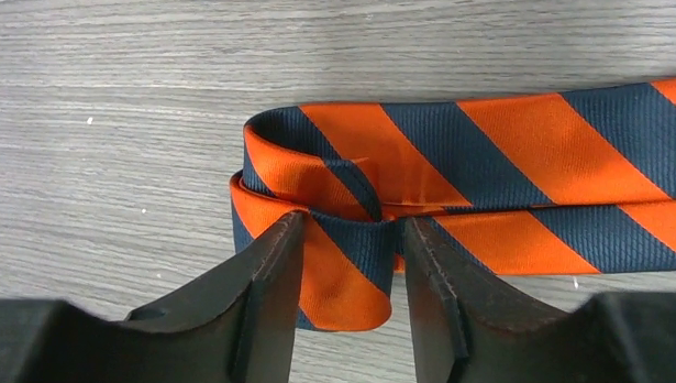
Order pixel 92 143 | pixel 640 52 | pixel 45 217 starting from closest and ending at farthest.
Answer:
pixel 640 52 → pixel 92 143 → pixel 45 217

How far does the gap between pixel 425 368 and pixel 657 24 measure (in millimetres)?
114

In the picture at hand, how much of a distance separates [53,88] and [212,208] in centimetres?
9.2

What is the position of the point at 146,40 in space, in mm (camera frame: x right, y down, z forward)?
(-76, -60, 189)

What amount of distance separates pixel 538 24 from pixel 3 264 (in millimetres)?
276

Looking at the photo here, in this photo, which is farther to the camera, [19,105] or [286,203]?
[19,105]

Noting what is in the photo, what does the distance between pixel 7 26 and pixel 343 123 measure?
167 millimetres

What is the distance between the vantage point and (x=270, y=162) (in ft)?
0.48

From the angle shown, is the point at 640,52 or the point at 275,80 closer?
the point at 640,52

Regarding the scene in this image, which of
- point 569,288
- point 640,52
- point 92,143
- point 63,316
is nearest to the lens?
point 63,316

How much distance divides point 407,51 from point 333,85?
1.13 inches

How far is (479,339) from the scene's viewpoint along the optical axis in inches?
2.38

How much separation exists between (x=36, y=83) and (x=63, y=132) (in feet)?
0.08

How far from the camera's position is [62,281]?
9.53 inches

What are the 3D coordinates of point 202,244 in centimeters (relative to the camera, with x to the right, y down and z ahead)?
(-5.7, 2.2, 20.5)

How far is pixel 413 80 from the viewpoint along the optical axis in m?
0.16

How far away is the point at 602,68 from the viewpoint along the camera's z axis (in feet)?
0.44

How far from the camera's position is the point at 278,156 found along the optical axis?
147mm

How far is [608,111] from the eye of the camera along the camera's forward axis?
13.0 centimetres

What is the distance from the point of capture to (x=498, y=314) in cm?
7.4

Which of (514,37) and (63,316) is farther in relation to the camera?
(514,37)

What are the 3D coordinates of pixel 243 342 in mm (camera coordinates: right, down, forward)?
(-15, 24, 78)

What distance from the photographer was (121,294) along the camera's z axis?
0.23 metres
